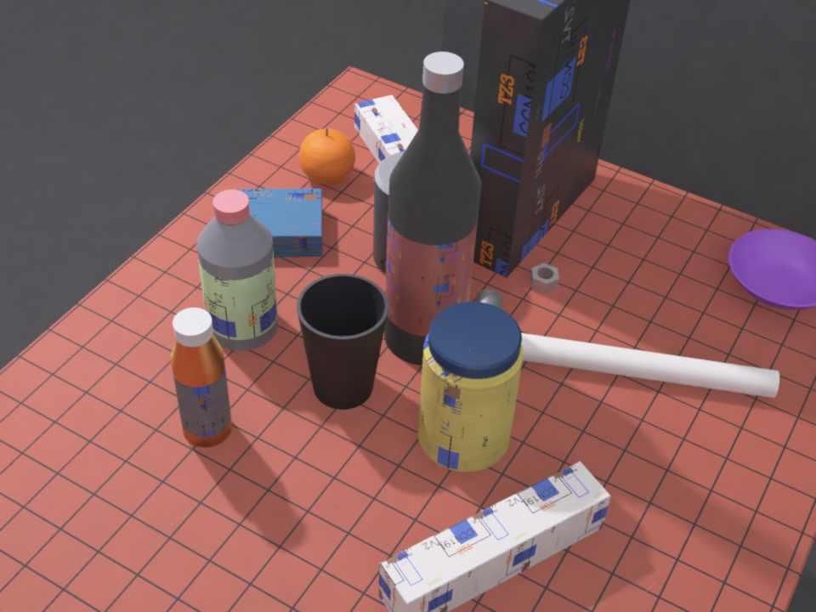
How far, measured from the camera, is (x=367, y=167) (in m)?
1.235

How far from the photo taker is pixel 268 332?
104.1 cm

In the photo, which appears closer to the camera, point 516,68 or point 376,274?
point 516,68

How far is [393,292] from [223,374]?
0.554 feet

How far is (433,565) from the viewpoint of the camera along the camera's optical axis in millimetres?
835

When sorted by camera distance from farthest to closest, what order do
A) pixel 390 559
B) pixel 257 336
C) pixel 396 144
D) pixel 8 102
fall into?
pixel 8 102 > pixel 396 144 > pixel 257 336 > pixel 390 559

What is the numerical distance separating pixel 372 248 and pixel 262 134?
129.3 cm

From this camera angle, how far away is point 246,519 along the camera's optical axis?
35.91 inches

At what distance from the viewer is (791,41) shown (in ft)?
4.399

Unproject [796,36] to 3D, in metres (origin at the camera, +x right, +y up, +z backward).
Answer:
(0.460, 0.319, -1.334)

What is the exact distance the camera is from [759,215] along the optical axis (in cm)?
151.6

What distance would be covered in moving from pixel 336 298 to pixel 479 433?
0.177 m

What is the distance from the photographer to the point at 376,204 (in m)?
1.069

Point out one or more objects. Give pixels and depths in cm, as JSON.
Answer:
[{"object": "box", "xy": [495, 543], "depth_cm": 85.1}]

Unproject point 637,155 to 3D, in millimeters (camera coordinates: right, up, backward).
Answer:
(318, 209, -1559)

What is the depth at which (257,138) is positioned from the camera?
2363 millimetres

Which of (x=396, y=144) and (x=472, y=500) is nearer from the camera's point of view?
(x=472, y=500)

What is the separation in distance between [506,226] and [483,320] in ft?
0.681
